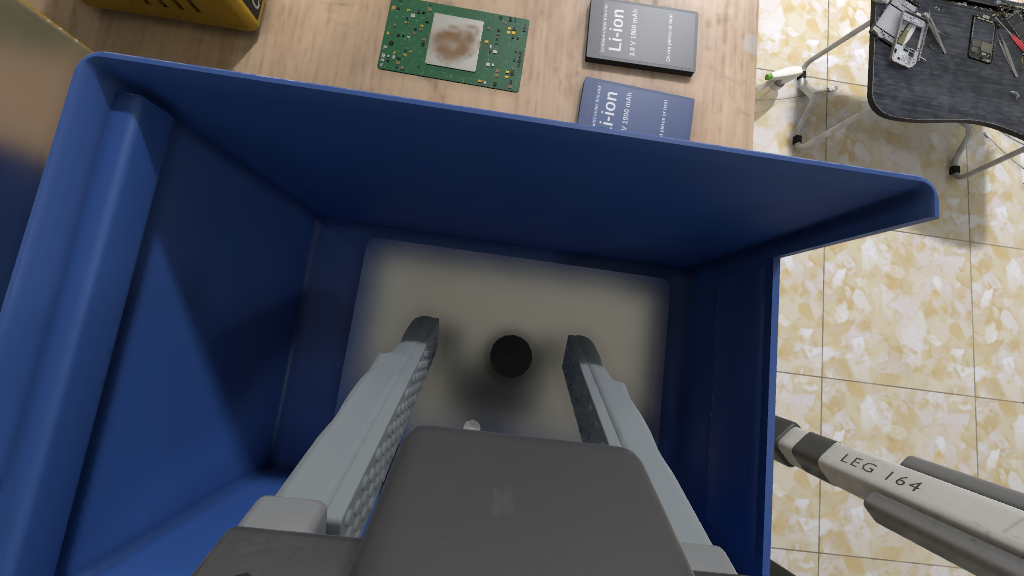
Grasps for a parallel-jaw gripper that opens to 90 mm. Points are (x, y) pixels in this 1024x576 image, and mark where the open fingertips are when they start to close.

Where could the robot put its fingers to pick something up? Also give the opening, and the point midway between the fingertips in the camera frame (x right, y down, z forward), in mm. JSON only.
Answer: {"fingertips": [[488, 390], [529, 321]], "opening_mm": 44, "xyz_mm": [-2, 37, 204]}

